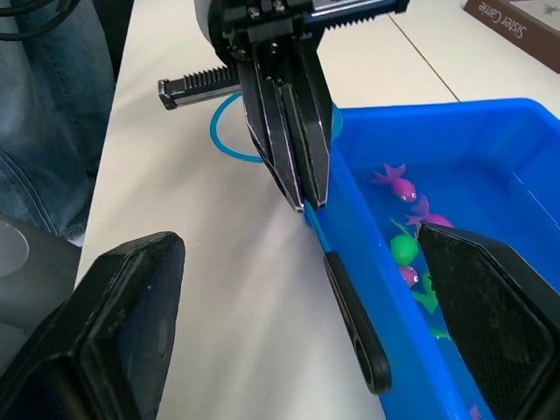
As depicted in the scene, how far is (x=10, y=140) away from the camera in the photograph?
0.58m

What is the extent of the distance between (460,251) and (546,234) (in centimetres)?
25.6

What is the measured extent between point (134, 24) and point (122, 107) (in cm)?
16.9

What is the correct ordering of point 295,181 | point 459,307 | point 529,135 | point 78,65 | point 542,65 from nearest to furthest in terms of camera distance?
point 459,307 → point 295,181 → point 529,135 → point 542,65 → point 78,65

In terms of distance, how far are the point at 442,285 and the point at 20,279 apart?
33.8 centimetres

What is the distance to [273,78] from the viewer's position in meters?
0.14

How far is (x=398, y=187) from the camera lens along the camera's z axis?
0.870ft

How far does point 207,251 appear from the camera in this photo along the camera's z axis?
0.24 m

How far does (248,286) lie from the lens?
0.739 ft

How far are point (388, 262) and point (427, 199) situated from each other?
0.433 ft

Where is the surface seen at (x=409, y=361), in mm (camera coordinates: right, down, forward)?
(56, 67, 147)

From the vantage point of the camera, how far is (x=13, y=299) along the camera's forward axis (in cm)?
28.4

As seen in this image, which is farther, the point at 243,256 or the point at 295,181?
the point at 243,256

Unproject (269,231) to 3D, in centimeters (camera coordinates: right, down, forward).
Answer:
(-0.8, 1.8, 25.1)

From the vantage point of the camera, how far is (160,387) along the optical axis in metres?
0.07

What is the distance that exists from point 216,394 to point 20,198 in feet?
2.22

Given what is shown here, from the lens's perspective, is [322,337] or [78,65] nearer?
[322,337]

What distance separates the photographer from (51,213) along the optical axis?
741 millimetres

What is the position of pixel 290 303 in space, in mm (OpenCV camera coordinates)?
(6, 62, 221)

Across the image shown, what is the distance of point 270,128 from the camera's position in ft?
0.43

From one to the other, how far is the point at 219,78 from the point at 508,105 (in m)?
0.22

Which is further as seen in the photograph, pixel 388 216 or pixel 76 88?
pixel 76 88

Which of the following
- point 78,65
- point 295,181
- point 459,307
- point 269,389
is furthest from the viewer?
point 78,65
